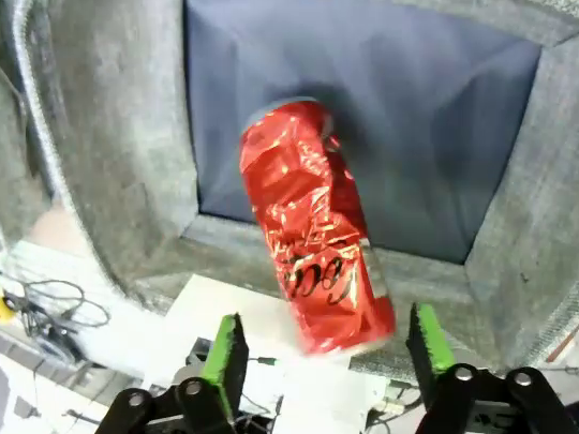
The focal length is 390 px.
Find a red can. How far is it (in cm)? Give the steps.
Position in the image: (316, 229)
Edges: (276, 108), (351, 348)
Size in pixels = √((351 - 276)² + (348 - 108)²) = 251 px
Actual size ≈ 13.4 cm
Distance from the camera = focal length × actual size / size in pixels = 390 × 13.4 / 251 = 20.8 cm
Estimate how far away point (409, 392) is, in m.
0.550
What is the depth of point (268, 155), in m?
0.197
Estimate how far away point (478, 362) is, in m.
0.232
